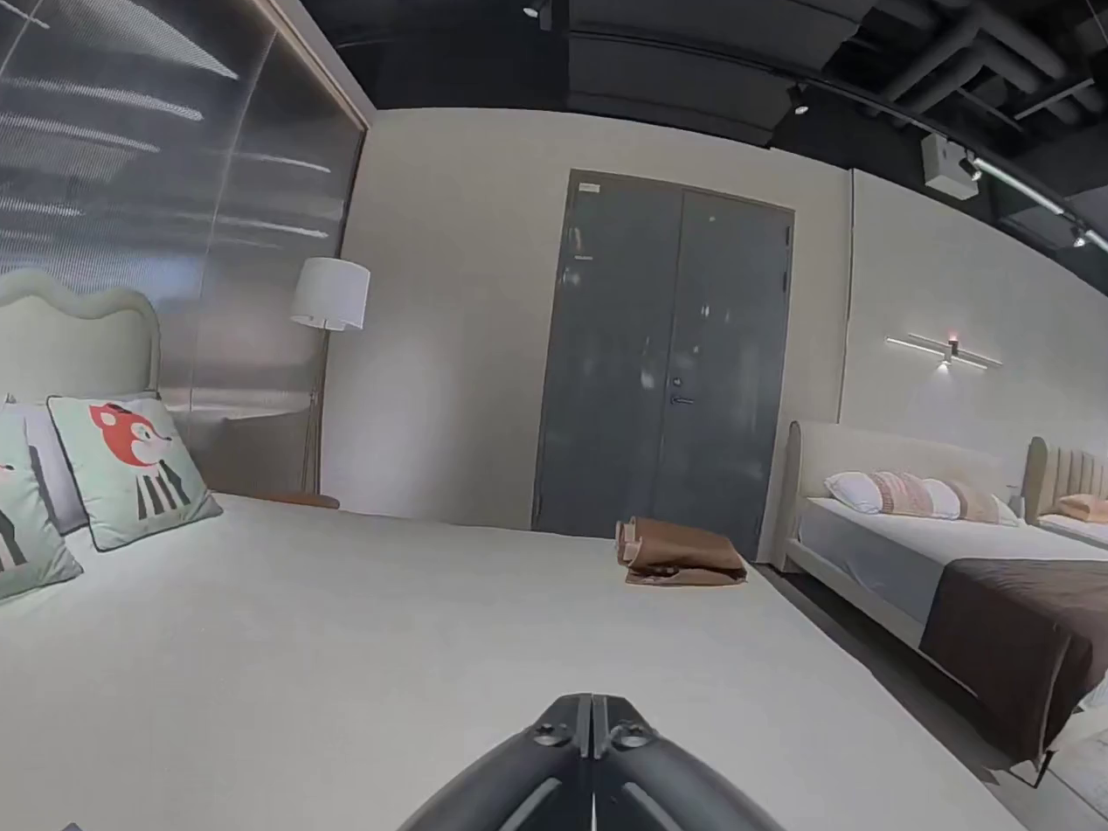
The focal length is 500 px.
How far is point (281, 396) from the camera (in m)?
2.264
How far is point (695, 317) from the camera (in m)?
2.872
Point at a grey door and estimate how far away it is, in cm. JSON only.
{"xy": [665, 356], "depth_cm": 289.9}
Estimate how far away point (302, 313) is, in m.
1.933
